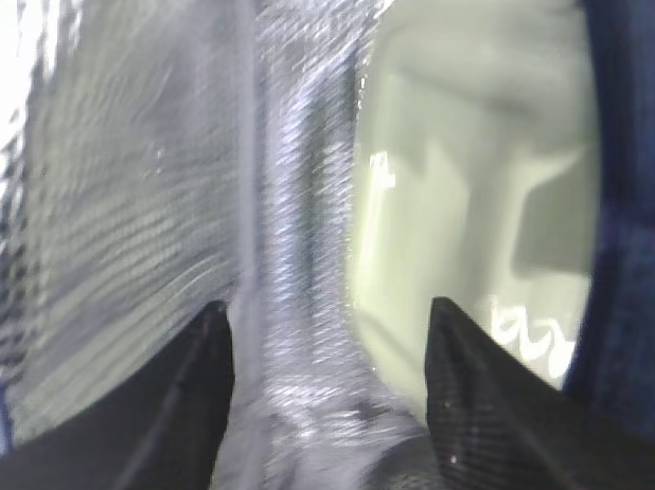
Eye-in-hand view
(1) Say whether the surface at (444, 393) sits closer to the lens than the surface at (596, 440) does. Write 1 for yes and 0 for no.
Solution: 0
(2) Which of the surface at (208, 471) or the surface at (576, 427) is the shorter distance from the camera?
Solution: The surface at (576, 427)
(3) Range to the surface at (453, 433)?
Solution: 98 mm
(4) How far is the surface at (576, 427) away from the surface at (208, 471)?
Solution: 67 mm
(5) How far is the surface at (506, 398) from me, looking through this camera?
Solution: 79 mm
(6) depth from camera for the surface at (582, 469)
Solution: 61 mm
